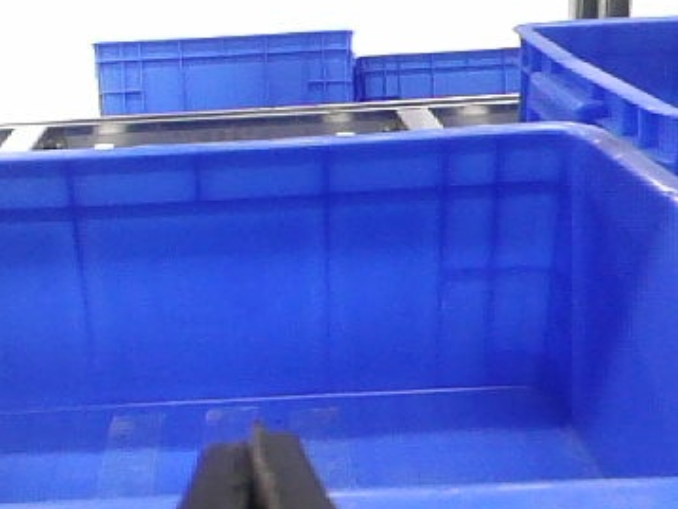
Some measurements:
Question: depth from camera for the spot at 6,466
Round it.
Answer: 0.49 m

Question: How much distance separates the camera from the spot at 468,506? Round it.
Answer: 0.21 m

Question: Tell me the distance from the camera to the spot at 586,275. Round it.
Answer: 0.49 m

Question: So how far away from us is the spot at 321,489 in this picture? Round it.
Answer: 0.10 m

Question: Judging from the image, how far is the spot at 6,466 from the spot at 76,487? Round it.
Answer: 0.05 m

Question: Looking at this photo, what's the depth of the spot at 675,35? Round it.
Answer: 0.81 m

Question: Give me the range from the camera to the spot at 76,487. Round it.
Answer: 0.47 m

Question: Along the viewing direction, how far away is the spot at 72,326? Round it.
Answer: 0.52 m

